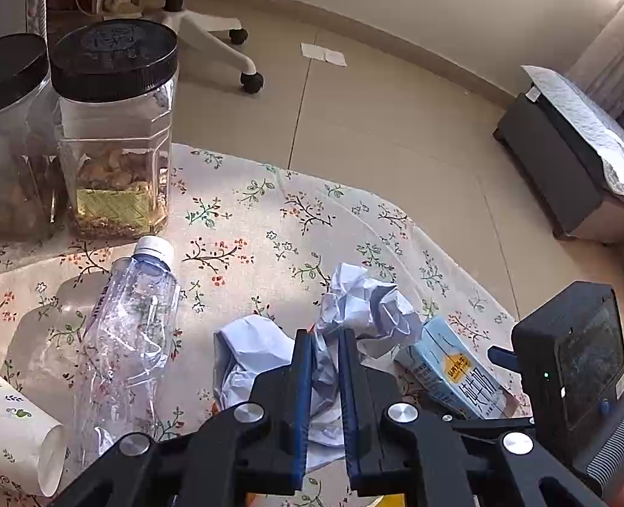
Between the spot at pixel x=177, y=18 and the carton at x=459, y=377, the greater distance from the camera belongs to the spot at pixel x=177, y=18.
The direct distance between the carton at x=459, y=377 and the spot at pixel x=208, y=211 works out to 10.4 in.
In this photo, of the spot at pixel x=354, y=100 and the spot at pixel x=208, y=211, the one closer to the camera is the spot at pixel x=208, y=211.
